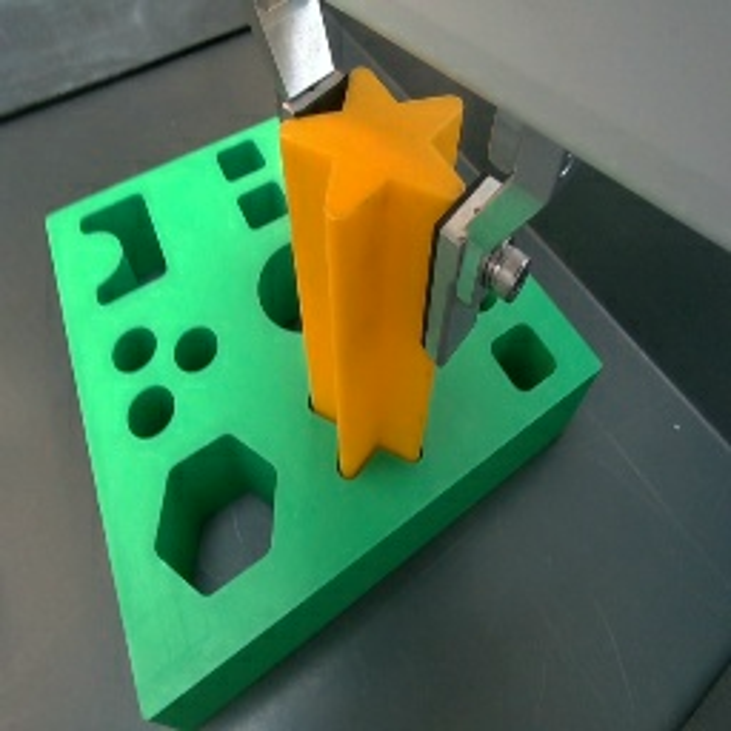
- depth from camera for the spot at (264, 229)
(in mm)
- 266 mm
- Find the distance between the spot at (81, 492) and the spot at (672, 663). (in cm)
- 31.4 cm
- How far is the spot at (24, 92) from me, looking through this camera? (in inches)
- 15.5 in
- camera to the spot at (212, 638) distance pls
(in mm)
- 170 mm
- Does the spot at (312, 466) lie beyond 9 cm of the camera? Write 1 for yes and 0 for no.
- 1
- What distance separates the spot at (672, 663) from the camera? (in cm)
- 21.5 cm
